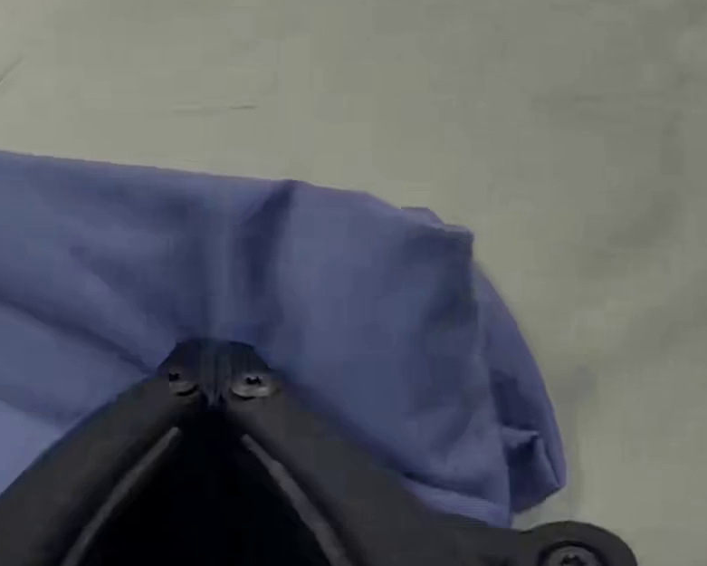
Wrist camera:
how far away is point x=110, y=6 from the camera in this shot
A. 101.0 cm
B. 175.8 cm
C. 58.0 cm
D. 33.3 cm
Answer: D.
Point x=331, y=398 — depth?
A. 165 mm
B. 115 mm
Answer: B.
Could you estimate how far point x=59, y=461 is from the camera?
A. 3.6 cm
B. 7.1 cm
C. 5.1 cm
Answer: B.
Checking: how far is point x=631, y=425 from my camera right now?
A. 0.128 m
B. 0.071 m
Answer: A.
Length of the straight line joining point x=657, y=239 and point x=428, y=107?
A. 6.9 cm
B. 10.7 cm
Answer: B.
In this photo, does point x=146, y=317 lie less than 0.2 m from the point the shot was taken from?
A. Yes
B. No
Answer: A.
